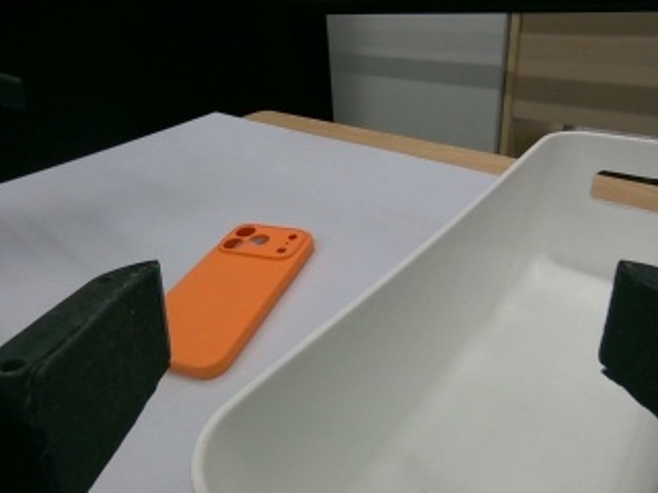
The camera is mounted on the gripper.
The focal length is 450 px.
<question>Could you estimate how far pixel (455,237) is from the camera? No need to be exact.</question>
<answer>Its depth is about 20 centimeters.</answer>
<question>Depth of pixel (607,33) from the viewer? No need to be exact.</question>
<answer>The camera is 115 centimeters from pixel (607,33).</answer>
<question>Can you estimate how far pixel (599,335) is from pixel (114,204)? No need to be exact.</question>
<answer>I'd say 46 centimeters.</answer>
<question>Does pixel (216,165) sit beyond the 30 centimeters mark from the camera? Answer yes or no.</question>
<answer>yes</answer>
